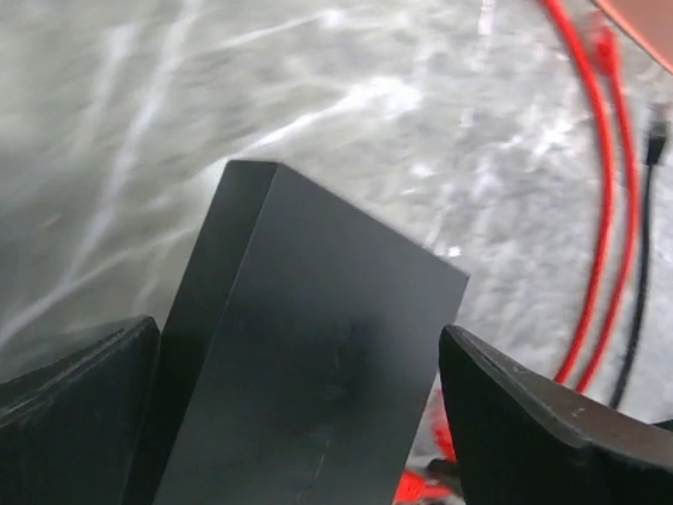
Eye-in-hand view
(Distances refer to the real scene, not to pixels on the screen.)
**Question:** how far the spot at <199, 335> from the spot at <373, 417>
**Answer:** 2.7 in

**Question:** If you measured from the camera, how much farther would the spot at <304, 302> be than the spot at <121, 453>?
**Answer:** 1.1 in

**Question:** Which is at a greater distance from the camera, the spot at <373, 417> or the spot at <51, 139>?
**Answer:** The spot at <373, 417>

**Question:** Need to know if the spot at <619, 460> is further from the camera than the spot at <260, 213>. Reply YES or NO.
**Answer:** NO

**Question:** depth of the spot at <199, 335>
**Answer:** 5.4 in

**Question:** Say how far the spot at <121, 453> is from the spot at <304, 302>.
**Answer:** 2.3 in

